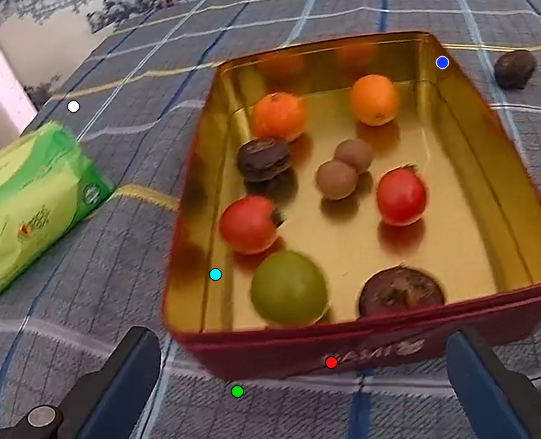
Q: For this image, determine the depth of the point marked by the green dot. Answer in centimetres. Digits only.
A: 19
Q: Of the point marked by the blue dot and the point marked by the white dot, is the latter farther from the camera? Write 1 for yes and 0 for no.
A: 1
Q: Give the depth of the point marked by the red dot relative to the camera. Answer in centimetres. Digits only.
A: 17
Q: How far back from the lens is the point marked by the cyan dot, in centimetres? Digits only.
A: 23
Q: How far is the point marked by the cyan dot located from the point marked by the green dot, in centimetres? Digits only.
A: 7
